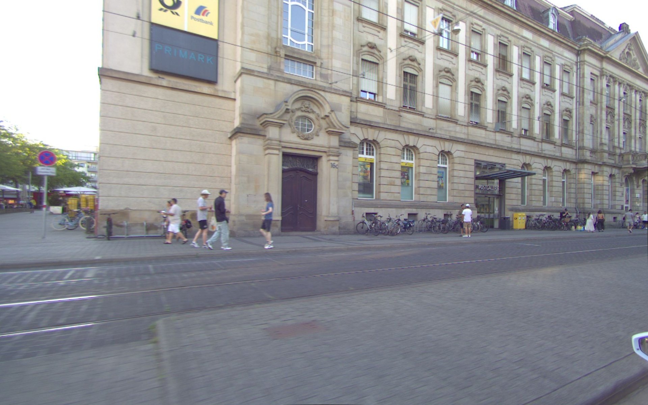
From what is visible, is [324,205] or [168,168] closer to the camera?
[168,168]

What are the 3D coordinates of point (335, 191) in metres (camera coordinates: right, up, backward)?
(0.47, 0.70, -17.68)

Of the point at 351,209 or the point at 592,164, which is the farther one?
the point at 592,164

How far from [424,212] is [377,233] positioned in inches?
239

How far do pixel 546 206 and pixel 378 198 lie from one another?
19240mm

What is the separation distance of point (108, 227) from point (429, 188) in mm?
18644

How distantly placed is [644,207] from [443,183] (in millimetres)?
33274

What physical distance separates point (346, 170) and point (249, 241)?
7.82 meters

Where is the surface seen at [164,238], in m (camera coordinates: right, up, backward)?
(-5.99, -1.18, -12.33)

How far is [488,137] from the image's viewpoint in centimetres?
2627

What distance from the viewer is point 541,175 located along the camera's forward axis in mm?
30938

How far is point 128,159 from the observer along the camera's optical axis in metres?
14.6

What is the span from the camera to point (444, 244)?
45.1ft

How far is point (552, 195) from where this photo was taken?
31.0 meters

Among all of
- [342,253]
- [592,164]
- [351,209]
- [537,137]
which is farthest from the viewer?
[592,164]

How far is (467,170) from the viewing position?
81.9ft

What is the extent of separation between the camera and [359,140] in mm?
20685

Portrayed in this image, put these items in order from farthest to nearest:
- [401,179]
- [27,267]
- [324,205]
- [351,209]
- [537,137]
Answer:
[537,137]
[401,179]
[351,209]
[324,205]
[27,267]

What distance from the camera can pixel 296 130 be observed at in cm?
1665

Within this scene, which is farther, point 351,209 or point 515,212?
point 515,212

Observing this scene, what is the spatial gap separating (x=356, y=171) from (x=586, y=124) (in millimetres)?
28951

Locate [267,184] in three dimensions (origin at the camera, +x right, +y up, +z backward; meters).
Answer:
(-2.81, 0.92, -15.81)

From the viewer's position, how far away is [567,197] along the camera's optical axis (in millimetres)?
32518
